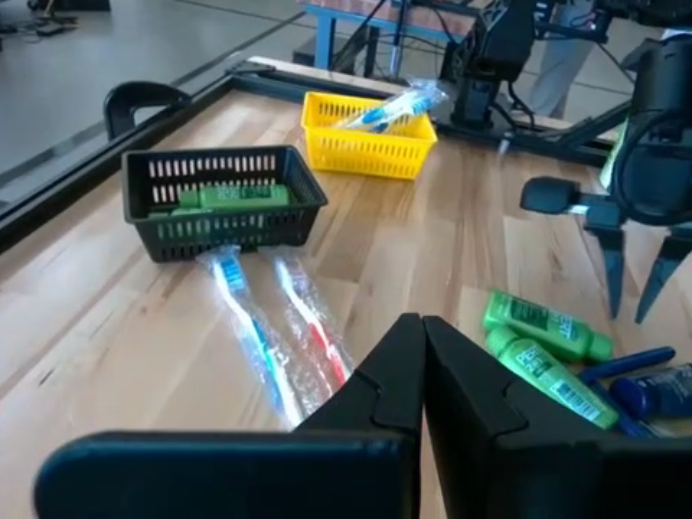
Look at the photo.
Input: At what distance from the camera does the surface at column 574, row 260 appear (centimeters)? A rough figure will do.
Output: about 47 cm
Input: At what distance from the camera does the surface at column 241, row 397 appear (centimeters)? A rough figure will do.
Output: about 30 cm
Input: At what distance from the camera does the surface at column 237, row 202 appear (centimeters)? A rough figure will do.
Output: about 44 cm
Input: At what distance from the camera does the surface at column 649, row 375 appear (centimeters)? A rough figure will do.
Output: about 32 cm
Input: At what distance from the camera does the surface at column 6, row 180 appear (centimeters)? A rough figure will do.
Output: about 197 cm
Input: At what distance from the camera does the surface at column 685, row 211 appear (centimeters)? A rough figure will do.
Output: about 30 cm
